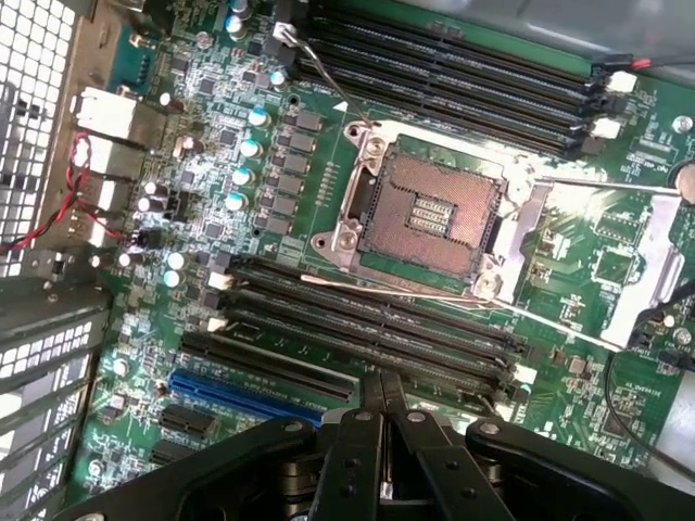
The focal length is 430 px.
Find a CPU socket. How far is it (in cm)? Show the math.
Position in the image: (430, 212)
Edge pixels: (372, 195), (488, 236)
Size in pixels = √((488 - 372)² + (236 - 195)²) = 123 px
True size ≈ 5.9 cm
Distance = focal length × true size / size in pixels = 430 × 5.9 / 123 = 20.6 cm
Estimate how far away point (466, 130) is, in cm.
20.3
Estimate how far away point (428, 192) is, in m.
0.205
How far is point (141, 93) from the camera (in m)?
0.207
